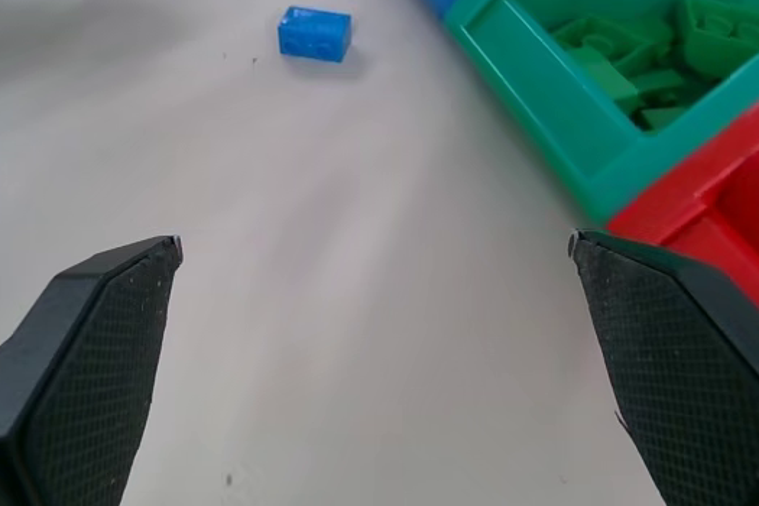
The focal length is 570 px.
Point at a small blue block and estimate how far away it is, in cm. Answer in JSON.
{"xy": [317, 33], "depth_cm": 26.2}
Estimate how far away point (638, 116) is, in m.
0.220
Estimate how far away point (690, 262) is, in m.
0.077
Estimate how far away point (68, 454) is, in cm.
6.1
